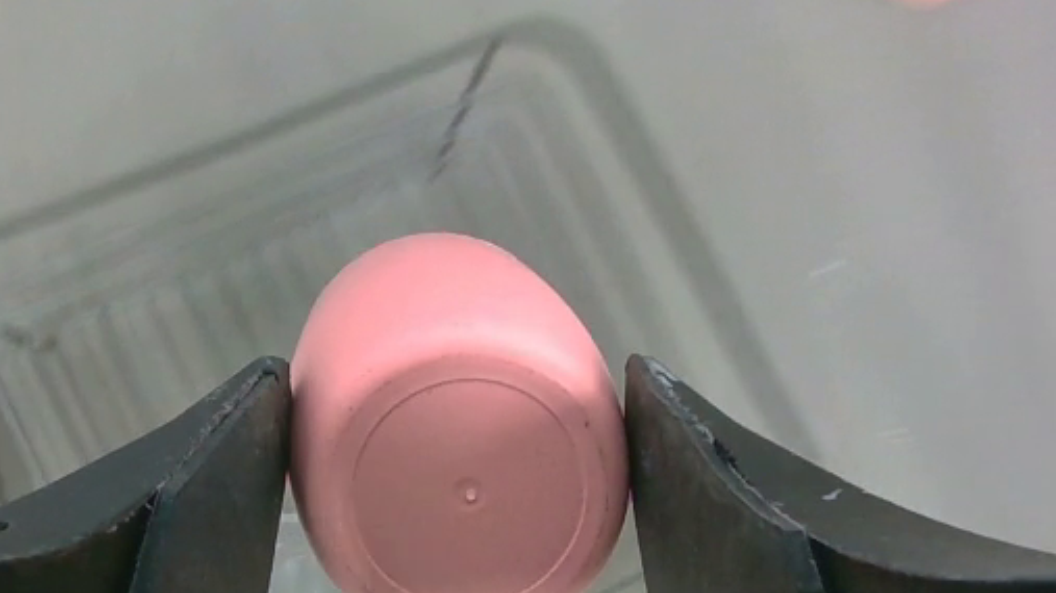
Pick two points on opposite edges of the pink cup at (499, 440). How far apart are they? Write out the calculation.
Physical size ~ 5.3 cm
Endpoints: (294, 440), (623, 440)
Size in the image = 623 - 294 = 329 px
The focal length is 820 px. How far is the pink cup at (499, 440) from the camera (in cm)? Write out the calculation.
Distance = focal length * physical size / size in the image = 820 * 5.3 / 329 = 13.2 cm
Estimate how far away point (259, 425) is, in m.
0.122
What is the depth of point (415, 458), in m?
0.125
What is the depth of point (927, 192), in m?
0.405
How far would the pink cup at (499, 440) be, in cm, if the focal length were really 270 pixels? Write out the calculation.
Distance = focal length * physical size / size in the image = 270 * 5.3 / 329 = 4.3 cm
